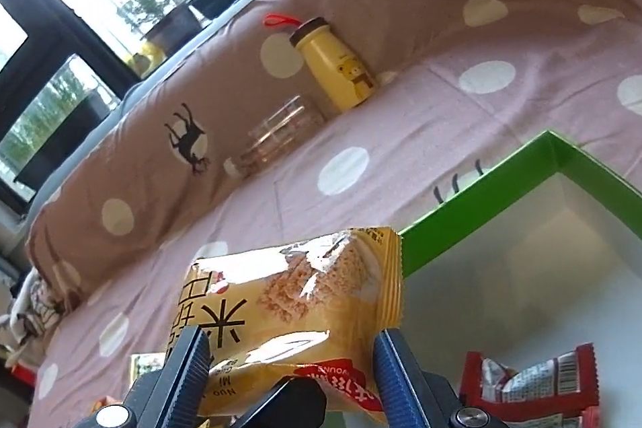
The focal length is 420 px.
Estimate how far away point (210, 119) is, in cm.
62.4
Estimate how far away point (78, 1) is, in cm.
104.0
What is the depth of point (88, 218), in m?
0.704
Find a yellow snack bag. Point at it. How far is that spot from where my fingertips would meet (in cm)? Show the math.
Where the fingertips would meet: at (293, 345), depth ~ 12.9 cm
Yellow snack bag: at (306, 309), depth ~ 11.9 cm
Forward = object depth - fingertip depth = 11.9 - 12.9 = -1.0 cm
Right of the fingertips ~ 0.4 cm
Down from the fingertips ~ -1.4 cm
Total distance = sqrt(forward**2 + right**2 + down**2) = sqrt((-1.0)**2 + 0.4**2 + (-1.4)**2) = 1.8 cm
